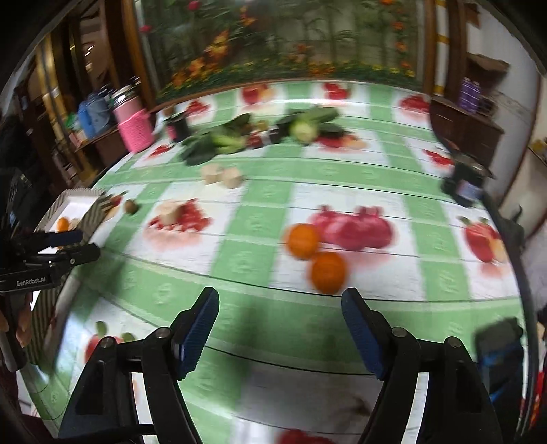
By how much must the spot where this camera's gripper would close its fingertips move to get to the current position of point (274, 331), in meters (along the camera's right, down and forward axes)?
(-0.004, 0.035, 0.015)

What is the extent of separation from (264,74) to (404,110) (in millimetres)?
961

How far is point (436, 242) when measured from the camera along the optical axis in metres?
0.18

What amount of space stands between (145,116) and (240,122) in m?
0.28

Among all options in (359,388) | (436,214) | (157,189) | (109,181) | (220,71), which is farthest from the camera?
(220,71)

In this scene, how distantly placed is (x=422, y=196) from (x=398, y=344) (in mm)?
229

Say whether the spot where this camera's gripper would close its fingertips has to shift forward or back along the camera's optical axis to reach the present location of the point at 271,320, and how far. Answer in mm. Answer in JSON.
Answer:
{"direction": "forward", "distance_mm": 22}

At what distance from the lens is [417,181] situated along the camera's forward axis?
242 millimetres

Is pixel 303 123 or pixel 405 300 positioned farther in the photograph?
pixel 303 123

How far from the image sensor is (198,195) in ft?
0.85

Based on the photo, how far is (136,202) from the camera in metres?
0.28

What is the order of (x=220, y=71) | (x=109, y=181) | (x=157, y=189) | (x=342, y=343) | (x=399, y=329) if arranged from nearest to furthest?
1. (x=399, y=329)
2. (x=342, y=343)
3. (x=157, y=189)
4. (x=109, y=181)
5. (x=220, y=71)

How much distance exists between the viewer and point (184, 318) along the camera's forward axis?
80mm

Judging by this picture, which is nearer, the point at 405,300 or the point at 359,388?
the point at 359,388

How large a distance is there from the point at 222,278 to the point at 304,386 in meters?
0.11

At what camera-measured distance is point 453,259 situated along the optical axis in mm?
160

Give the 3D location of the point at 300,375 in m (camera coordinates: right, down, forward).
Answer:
(0.014, 0.096, 0.120)

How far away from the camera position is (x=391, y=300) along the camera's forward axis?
0.15 meters

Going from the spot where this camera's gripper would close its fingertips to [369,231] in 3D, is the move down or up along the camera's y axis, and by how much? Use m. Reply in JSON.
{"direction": "up", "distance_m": 0.040}

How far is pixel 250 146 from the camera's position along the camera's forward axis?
1.102 feet

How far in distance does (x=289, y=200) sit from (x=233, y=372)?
18.0 cm

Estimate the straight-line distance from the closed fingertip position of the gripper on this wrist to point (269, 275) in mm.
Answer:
48

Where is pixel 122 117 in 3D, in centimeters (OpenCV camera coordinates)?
(-39.0, -29.3, 35.1)

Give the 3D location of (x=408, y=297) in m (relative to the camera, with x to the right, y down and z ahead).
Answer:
(0.108, 0.052, 0.146)

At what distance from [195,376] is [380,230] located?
210mm

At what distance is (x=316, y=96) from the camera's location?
0.41 m

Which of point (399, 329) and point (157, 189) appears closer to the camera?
point (399, 329)
